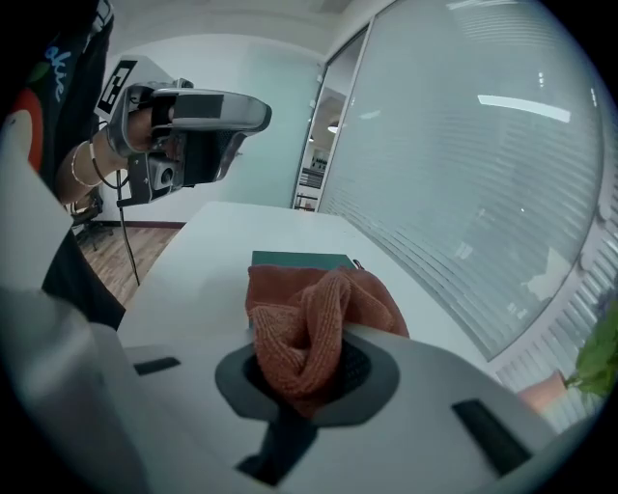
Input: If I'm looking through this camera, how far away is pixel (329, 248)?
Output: roughly 39.8 cm
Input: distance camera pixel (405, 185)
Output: roughly 41.6 cm
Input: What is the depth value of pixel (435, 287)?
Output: roughly 31.7 cm
